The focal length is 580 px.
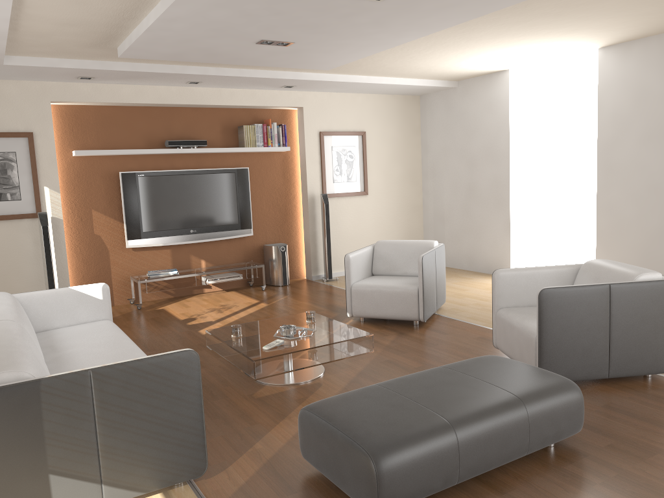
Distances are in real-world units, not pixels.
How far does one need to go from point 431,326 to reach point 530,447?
2.56 meters

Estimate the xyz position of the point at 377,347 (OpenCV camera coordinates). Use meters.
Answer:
(0.37, 0.80, 4.66)

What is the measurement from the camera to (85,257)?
6561 millimetres

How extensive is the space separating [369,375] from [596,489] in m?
1.78

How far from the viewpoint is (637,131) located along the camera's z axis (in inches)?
227

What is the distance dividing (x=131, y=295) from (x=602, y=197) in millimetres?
5450

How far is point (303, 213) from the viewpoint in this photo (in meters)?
7.83

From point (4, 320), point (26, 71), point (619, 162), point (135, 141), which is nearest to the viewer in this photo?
point (4, 320)

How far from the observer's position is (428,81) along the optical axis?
7.56 m

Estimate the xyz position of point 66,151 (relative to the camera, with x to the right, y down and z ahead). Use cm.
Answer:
(-294, -108, 636)

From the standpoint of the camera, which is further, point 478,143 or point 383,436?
point 478,143

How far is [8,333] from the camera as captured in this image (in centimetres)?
284

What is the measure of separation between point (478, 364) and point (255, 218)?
492cm

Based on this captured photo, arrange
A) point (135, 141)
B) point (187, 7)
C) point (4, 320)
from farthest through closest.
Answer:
point (135, 141)
point (187, 7)
point (4, 320)

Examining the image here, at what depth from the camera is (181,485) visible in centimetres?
269

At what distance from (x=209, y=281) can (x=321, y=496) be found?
15.3 feet

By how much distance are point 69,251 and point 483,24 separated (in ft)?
16.1

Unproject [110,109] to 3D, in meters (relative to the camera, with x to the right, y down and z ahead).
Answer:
(-2.53, -1.59, 6.56)

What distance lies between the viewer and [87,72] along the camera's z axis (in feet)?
18.4

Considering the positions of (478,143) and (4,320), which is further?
(478,143)

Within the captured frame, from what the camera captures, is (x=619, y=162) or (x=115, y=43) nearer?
(x=115, y=43)

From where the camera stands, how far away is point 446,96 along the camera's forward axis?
8.03 m

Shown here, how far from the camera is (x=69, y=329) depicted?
13.9 feet
